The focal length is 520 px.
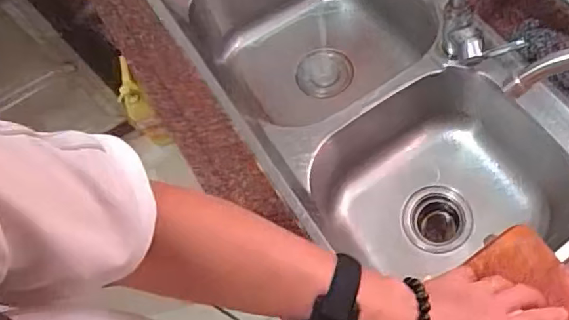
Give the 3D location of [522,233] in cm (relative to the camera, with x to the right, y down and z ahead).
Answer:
(27.4, 8.7, 57.3)

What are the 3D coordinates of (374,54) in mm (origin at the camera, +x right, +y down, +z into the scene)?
(174, -205, 989)

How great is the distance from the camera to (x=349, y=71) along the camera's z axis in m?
0.989

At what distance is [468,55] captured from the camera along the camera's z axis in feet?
2.258

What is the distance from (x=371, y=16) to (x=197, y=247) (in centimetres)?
74.9

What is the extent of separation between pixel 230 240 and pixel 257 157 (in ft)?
1.078

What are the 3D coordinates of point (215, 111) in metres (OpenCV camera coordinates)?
(-0.094, -0.071, 0.776)

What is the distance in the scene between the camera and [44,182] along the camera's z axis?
32.9 cm

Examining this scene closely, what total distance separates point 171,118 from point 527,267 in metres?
0.518

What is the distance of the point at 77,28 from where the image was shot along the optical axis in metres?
1.371

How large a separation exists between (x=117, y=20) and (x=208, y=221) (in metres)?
0.597

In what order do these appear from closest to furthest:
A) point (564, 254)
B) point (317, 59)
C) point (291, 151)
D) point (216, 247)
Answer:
point (216, 247)
point (564, 254)
point (291, 151)
point (317, 59)

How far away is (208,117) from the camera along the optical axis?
2.540ft

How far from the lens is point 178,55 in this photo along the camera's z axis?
82.5cm

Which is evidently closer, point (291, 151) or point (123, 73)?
point (291, 151)

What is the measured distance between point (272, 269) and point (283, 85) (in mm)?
638

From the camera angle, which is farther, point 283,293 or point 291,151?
point 291,151

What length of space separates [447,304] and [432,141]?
0.432 metres

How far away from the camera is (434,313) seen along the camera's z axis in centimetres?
42.8

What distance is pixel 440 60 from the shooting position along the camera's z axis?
74.8cm

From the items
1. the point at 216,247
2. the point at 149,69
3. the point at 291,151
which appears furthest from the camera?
the point at 149,69

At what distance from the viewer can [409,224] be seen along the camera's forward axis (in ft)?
2.698

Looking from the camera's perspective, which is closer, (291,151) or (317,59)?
(291,151)
